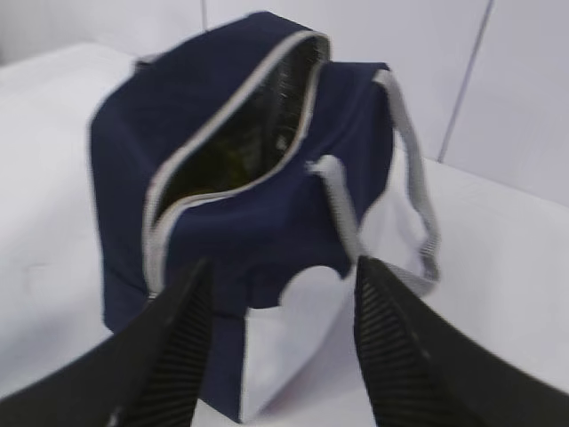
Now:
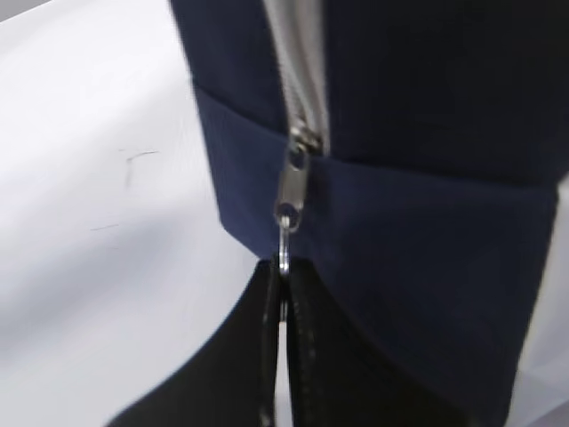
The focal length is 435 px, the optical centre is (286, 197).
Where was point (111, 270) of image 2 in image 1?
[30, 357]
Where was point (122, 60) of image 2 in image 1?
[18, 181]
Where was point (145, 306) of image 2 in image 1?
hidden
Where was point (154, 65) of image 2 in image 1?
[48, 189]
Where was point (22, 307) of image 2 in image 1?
out of view
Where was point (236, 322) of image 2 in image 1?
on the gripper
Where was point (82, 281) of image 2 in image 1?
[8, 365]
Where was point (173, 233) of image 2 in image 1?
[75, 329]
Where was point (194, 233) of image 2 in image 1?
[89, 329]
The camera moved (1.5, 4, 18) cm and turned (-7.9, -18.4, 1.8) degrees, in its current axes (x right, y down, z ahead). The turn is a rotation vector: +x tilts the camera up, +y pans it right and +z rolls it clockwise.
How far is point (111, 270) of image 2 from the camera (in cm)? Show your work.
Match in image 1: (30, 357)
Lens distortion: small
With the camera's turn undone = (30, 357) rotated by (7.9, 18.4, -1.8) degrees = (202, 282)
Parallax in x = 202 - 111 = 91 px
Pixels from centre = 202 - 286 = -84 px
Depth = (focal length * move right - pixels from centre * move ahead) / parallax = (435 * 1.5 - (-84) * 18) / 91 = (652.5 - (-1512)) / 91 = 2164.5 / 91 = 23.8 cm
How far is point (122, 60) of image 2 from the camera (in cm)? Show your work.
Match in image 1: (18, 181)
Lens distortion: small
With the camera's turn undone = (18, 181) rotated by (7.9, 18.4, -1.8) degrees = (181, 131)
Parallax in y = 131 - 60 = 71 px
Pixels from centre = 131 - 197 = -66 px
Depth = (focal length * move down - pixels from centre * move ahead) / parallax = (435 * 4 - (-66) * 18) / 71 = (1740 - (-1188)) / 71 = 2928 / 71 = 41.2 cm
